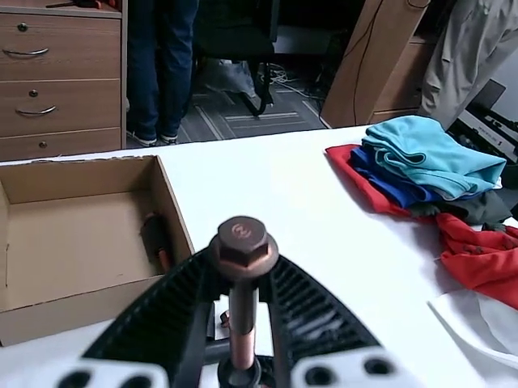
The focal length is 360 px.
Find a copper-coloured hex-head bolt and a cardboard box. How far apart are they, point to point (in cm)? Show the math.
Copper-coloured hex-head bolt: at (245, 252), depth ~ 11.1 cm
Cardboard box: at (74, 263), depth ~ 33.6 cm
Gap across the image ~ 17.1 cm
Depth gap = 33.6 - 11.1 = 22.5 cm
Total distance = sqrt(gap across the image**2 + depth gap**2) = sqrt(17.1**2 + 22.5**2) = 28.3 cm
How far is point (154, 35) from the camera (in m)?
1.336
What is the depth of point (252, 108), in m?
2.139
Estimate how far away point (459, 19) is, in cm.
155.0
